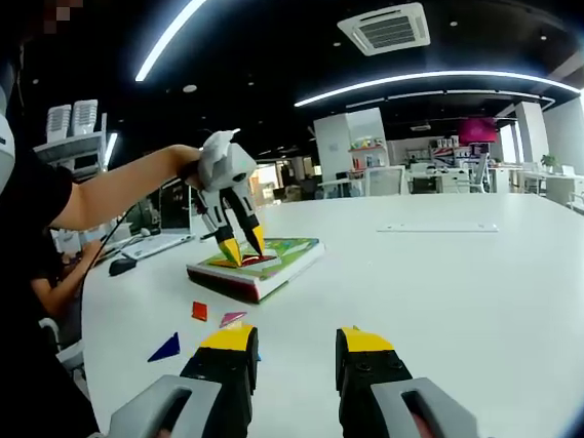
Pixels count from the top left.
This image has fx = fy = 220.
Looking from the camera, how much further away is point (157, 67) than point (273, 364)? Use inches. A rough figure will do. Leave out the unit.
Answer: 70
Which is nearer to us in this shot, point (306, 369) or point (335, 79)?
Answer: point (306, 369)
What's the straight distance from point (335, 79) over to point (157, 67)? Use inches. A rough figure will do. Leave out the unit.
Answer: 113
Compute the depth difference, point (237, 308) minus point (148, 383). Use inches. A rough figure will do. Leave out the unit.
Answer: 5
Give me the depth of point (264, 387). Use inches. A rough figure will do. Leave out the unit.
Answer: 5
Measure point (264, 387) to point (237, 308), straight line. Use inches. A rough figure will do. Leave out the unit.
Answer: 6
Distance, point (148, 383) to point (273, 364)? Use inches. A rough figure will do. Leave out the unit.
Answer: 5
